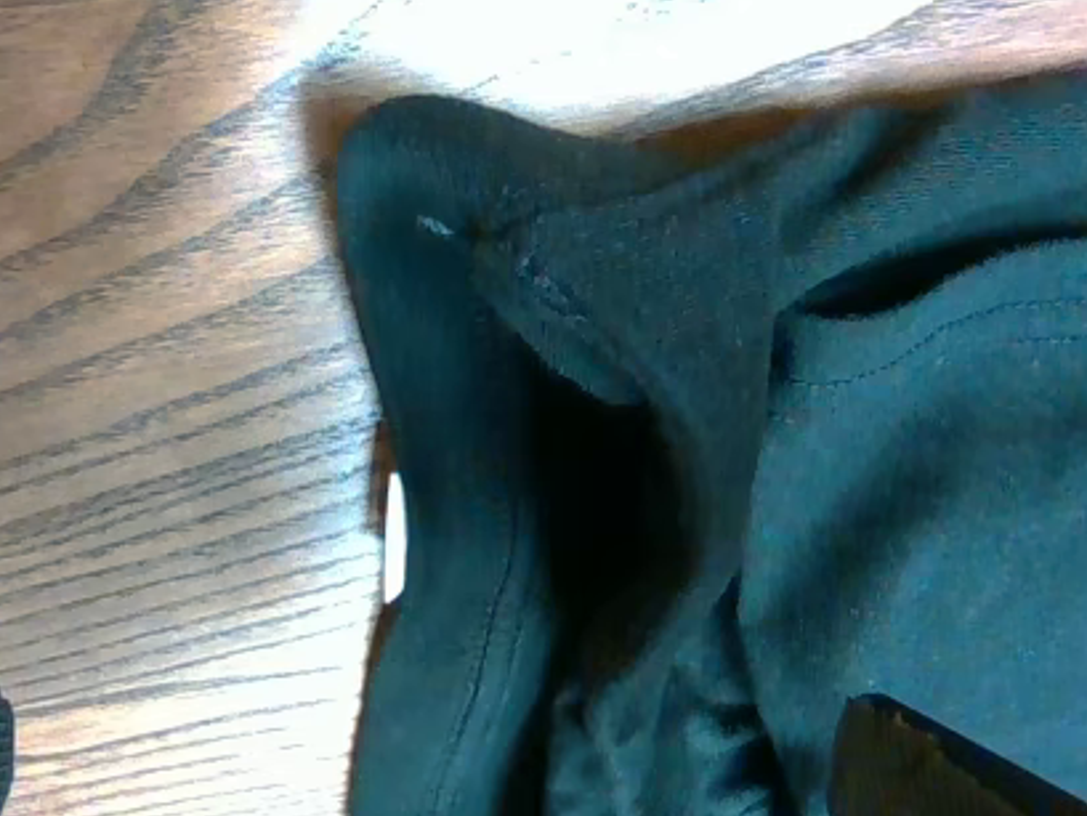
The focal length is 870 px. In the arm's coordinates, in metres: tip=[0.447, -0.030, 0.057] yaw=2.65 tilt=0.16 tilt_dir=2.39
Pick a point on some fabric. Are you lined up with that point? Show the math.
Fabric: at (827, 389)
Where the gripper would land: (368, 439)
Offset right in the picture: about 0.073 m
Offset up in the picture: about 0.013 m
Picture right, in the arm's axes = (cos(yaw), sin(yaw)) = (cos(2.65), sin(2.65)) = (-0.882, 0.472)
Picture up, in the arm's axes = (-sin(yaw), cos(yaw)) = (-0.472, -0.882)
Move = offset right * picture right + offset up * picture up = 0.073 * (-0.882, 0.472) + 0.013 * (-0.472, -0.882) = (-0.071, 0.023) m
Goal = tip + move = (0.447, -0.030) + (-0.071, 0.023) = (0.376, -0.007) m
Distance to move = sqrt((-0.071)^2 + 0.023^2) = 0.075 m
Lined up (within 0.02 m)? 0.075 >= 0.02, so no
